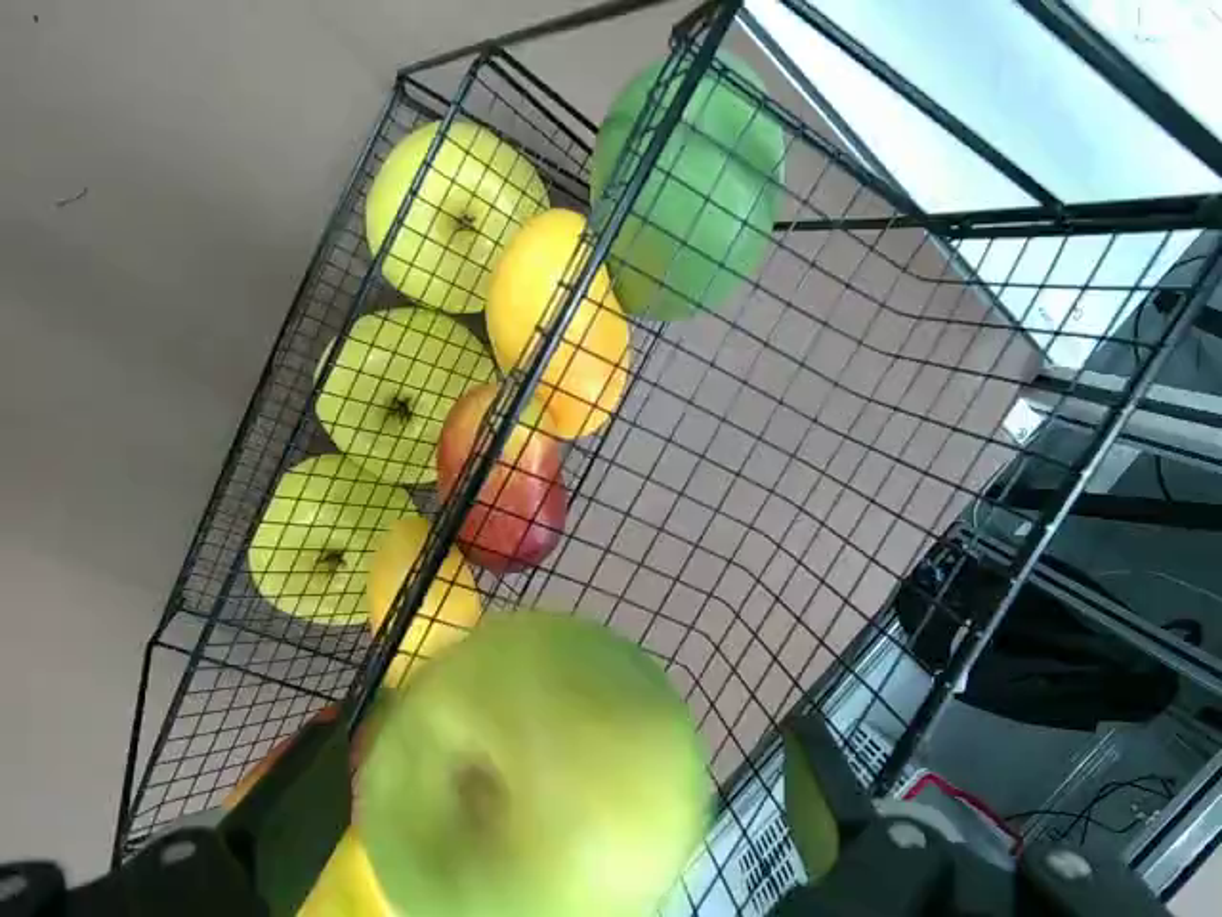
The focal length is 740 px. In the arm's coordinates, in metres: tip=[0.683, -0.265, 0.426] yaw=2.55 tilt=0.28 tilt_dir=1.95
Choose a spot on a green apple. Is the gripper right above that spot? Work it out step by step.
Green apple: at (535, 772)
Where the gripper would land: (573, 720)
Gap right in the picture ≈ -0.009 m
Gap up in the picture ≈ -0.003 m
Picture right, in the arm's axes = (cos(yaw), sin(yaw)) = (cos(2.55), sin(2.55)) = (-0.830, 0.558)
Picture up, in the arm's axes = (-sin(yaw), cos(yaw)) = (-0.558, -0.830)
Move = gap right * picture right + gap up * picture up = -0.009 * (-0.830, 0.558) + (-0.003) * (-0.558, -0.830) = (0.009, -0.003) m
New position = tip + move = (0.683, -0.265) + (0.009, -0.003) = (0.692, -0.268) m
Distance to move = sqrt(0.009^2 + (-0.003)^2) = 0.009 m
Lined up (within 0.02 m)? 0.009 < 0.02, so yes
